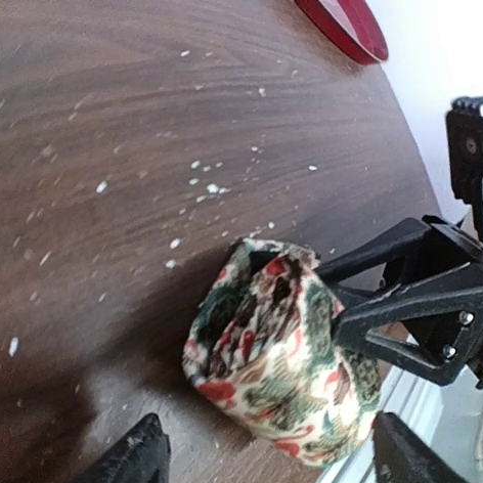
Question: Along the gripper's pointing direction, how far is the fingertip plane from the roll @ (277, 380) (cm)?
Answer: 2 centimetres along the approach axis.

